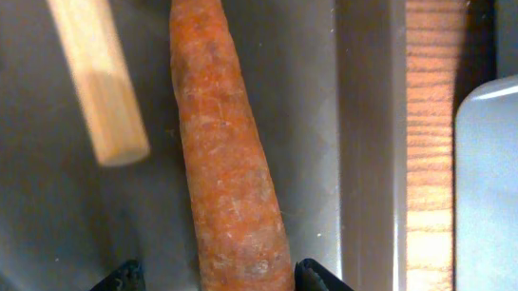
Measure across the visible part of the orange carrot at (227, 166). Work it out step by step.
Real size ≈ 2.2 cm
Endpoints: (187, 173), (265, 161)
Apparent size = √((265 − 187)² + (173 − 161)²) = 79 px
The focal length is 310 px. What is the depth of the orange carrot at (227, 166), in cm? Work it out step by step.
Distance = focal length × real size / apparent size = 310 × 2.2 / 79 = 8.6 cm
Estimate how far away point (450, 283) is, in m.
0.125
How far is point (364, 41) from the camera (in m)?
0.101
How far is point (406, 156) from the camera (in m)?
0.105
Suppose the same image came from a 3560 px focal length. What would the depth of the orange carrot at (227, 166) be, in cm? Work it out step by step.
Distance = focal length × real size / apparent size = 3560 × 2.2 / 79 = 99.1 cm
